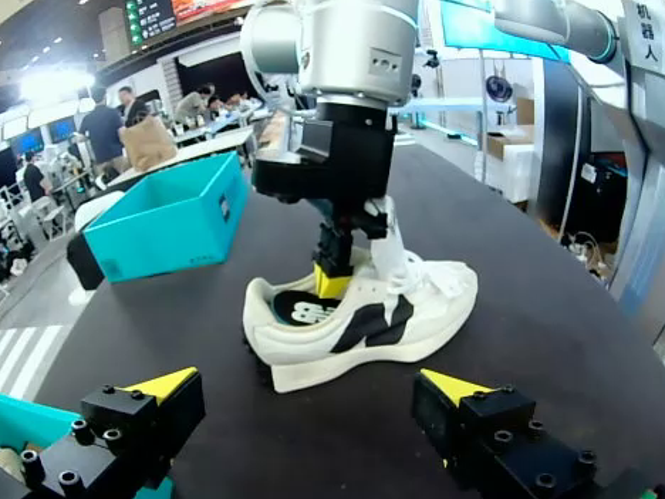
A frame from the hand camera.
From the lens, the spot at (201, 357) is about 35.7 cm away.
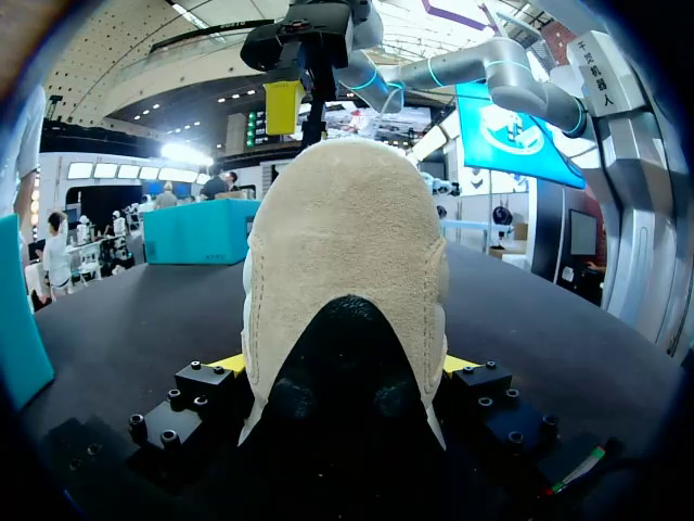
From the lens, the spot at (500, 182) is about 295.3 cm away.
